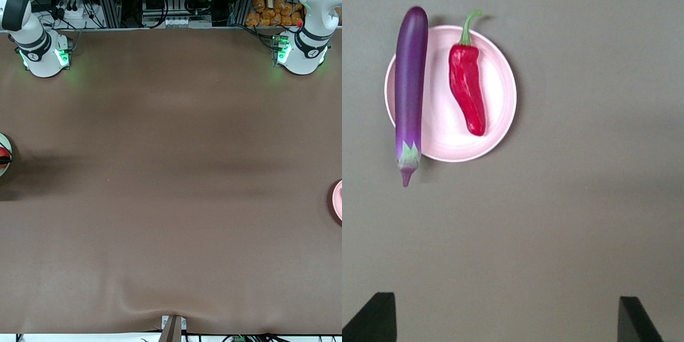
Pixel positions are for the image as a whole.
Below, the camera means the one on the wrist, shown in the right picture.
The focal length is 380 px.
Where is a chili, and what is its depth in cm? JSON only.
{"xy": [468, 87], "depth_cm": 54.2}
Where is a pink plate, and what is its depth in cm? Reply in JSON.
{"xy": [499, 83], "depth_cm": 56.6}
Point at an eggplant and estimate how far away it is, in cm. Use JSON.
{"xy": [410, 83], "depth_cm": 51.9}
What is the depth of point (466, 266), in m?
0.65
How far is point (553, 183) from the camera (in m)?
0.61
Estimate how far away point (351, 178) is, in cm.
62.3
